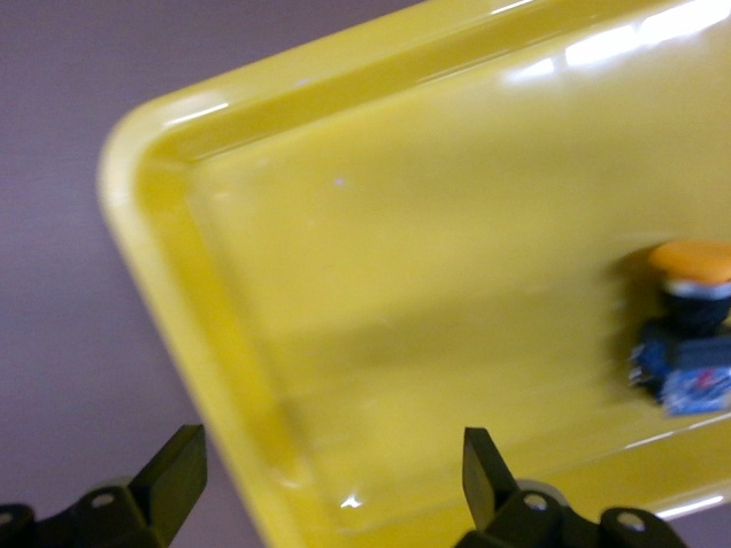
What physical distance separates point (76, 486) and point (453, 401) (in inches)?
8.24

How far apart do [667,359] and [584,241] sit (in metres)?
0.068

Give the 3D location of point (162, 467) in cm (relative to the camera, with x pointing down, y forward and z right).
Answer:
(5.3, 12.2, -5.6)

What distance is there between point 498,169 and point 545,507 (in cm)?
15.0

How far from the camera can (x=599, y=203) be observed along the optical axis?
21.5 centimetres

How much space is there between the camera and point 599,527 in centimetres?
10.0

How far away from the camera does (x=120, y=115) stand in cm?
19.5

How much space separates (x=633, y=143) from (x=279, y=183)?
168 mm

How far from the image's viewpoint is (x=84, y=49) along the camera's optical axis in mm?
188

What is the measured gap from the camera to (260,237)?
0.211 m

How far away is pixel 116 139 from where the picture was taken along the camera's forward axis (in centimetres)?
16.9

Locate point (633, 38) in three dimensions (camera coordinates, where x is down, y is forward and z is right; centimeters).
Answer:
(-10.5, 19.6, 12.0)

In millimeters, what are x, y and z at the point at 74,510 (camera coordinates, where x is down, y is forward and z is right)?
(55, 103, -68)

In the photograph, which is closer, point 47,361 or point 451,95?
point 451,95

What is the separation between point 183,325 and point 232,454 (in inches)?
2.57

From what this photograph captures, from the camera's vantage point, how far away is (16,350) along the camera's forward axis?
0.219 metres

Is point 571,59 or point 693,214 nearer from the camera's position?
point 571,59

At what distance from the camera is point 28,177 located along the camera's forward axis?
200mm

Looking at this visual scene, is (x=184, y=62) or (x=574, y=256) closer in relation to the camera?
(x=184, y=62)

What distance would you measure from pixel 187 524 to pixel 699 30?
14.08 inches

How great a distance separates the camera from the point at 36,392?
0.225m
